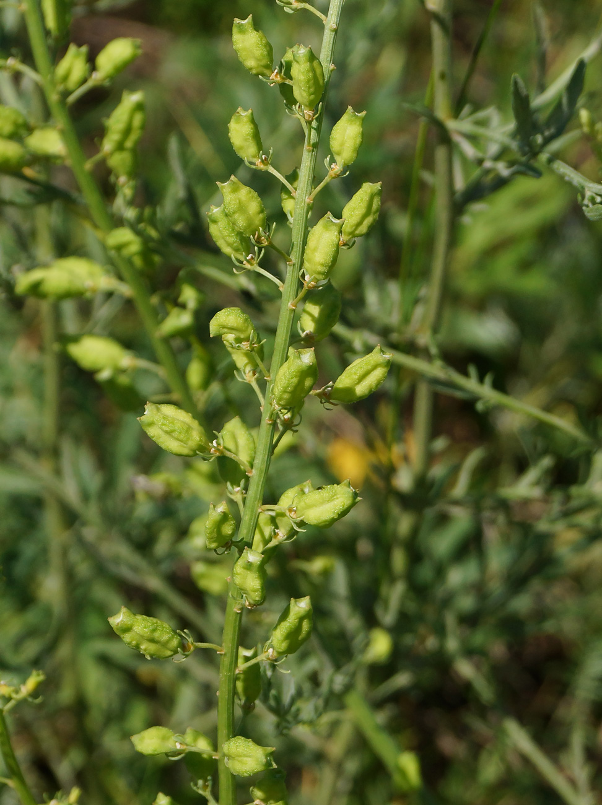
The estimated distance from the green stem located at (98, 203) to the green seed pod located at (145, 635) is 74 mm.
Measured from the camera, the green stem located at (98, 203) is 199 mm away.
